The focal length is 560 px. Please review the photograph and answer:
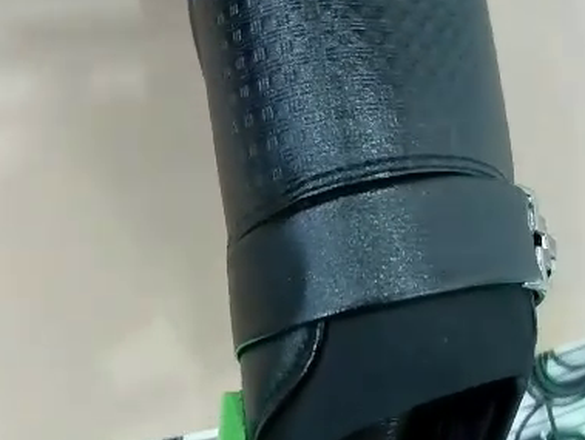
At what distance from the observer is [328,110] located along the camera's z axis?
101 mm

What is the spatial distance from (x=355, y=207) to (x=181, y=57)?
0.186 meters

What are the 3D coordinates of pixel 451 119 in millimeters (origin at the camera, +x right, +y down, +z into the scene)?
(30, -19, 102)

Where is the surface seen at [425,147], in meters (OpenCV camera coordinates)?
(0.024, -0.013, 0.099)

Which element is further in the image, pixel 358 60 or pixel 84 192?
pixel 84 192

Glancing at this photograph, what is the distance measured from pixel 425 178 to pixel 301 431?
51 millimetres

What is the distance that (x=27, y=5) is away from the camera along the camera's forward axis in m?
0.230

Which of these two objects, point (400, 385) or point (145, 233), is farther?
point (145, 233)

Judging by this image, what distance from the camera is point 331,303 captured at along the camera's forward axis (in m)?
0.094

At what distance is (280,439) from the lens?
10.0 cm

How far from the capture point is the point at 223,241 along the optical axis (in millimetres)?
286

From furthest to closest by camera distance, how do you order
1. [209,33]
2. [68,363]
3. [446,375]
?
1. [68,363]
2. [209,33]
3. [446,375]

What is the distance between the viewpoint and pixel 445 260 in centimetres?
9.3

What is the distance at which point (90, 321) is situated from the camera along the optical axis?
0.929ft

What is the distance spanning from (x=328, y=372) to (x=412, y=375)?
0.015 meters

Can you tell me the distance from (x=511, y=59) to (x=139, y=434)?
308 millimetres

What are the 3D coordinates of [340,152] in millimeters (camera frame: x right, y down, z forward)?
(9, -12, 99)

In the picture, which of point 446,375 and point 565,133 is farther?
point 565,133

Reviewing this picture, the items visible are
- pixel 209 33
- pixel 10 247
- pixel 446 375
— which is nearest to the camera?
pixel 446 375

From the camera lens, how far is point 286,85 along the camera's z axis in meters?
0.104

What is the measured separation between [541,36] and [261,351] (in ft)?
0.887

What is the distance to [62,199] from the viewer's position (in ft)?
0.858

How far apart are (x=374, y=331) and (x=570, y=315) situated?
1.048 feet
